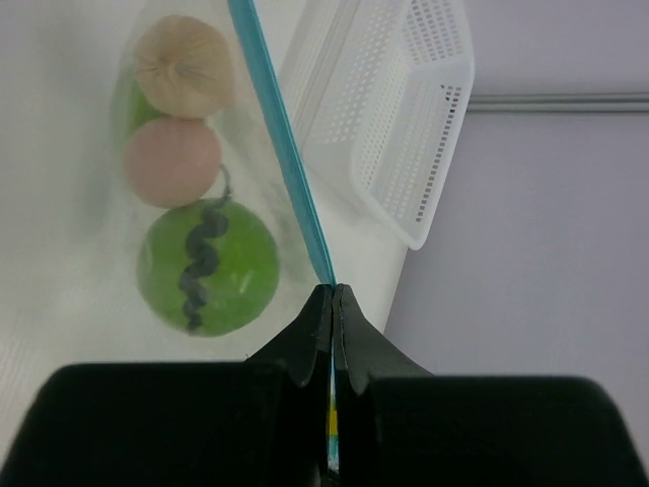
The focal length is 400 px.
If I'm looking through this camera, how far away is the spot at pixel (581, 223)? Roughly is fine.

Around 719 mm.

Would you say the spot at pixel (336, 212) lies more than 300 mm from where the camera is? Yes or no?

Yes

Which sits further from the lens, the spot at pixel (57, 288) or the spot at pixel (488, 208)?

The spot at pixel (488, 208), by depth.

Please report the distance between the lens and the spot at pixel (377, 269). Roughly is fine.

The depth is 736 mm.

